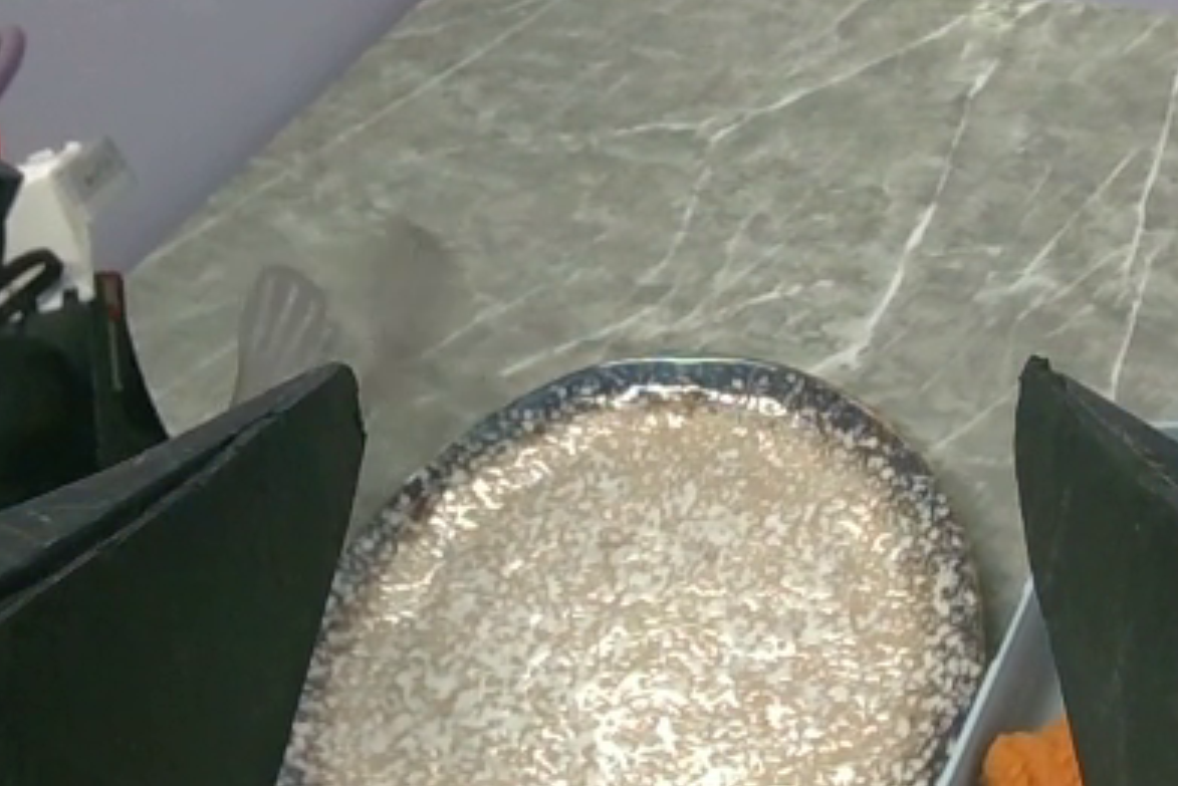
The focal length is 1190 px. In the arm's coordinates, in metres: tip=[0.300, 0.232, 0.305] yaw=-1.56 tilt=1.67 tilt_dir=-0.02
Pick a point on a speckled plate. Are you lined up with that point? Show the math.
Speckled plate: at (643, 679)
Going straight down, the gripper lands: below the picture
Offset right in the picture ~ -0.117 m
Offset up in the picture ~ 0.111 m
Picture right, in the arm's axes = (cos(yaw), sin(yaw)) = (cos(-1.56), sin(-1.56)) = (0.011, -1.000)
Picture up, in the arm's axes = (-sin(yaw), cos(yaw)) = (1.000, 0.011)
Move = offset right * picture right + offset up * picture up = -0.117 * (0.011, -1.000) + 0.111 * (1.000, 0.011) = (0.110, 0.118) m
Goal = tip + move = (0.300, 0.232) + (0.110, 0.118) = (0.410, 0.350) m
Distance to move = sqrt(0.110**2 + 0.118**2) = 0.161 m
Lined up (within 0.02 m)? 0.161 >= 0.02, so no
